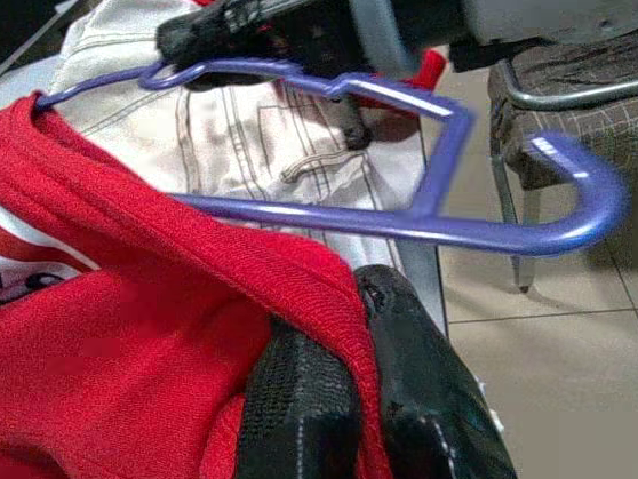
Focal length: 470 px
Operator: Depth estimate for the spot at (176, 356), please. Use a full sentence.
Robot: The estimated depth of the spot at (176, 356) from the camera is 12 centimeters.
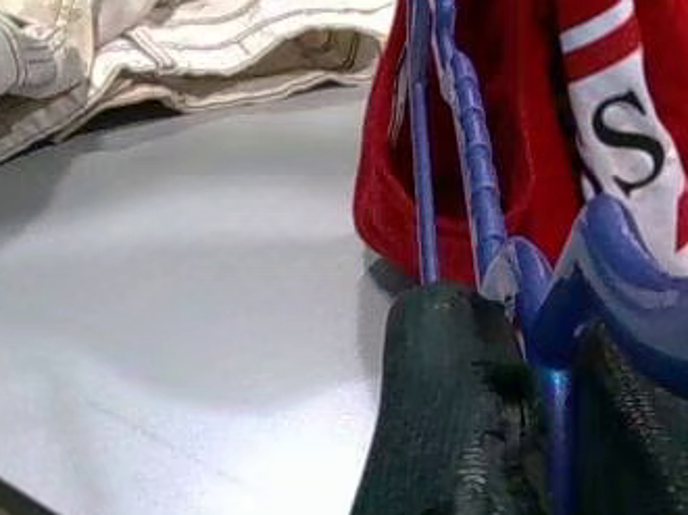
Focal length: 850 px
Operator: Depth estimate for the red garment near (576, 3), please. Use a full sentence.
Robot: The estimated depth of the red garment near (576, 3) from the camera is 26 centimeters.
